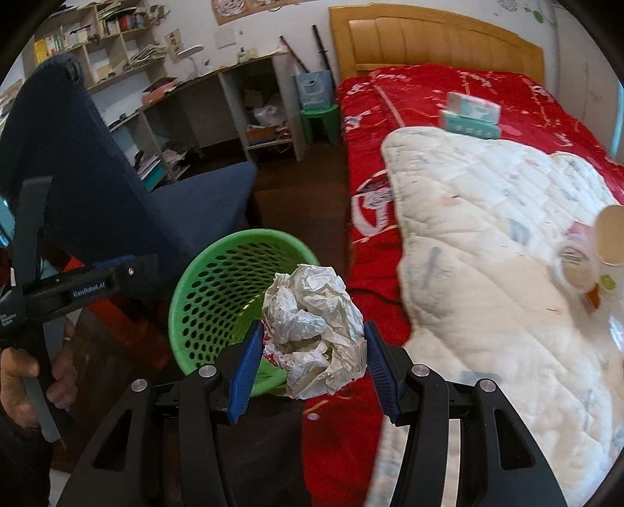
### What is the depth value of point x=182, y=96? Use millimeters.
From the viewpoint of this photo, point x=182, y=96 is 1495 mm away.

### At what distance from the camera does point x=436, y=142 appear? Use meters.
Point x=436, y=142 lies at roughly 0.378 m from the camera.

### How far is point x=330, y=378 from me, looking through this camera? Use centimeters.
Seen from the camera, point x=330, y=378 lies at a depth of 9.9 cm.

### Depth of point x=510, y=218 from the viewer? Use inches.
The distance between the lens and point x=510, y=218 is 8.6 in.

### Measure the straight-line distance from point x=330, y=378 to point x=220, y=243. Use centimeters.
The distance of point x=330, y=378 from point x=220, y=243 is about 35.6 cm.

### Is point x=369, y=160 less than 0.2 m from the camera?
no

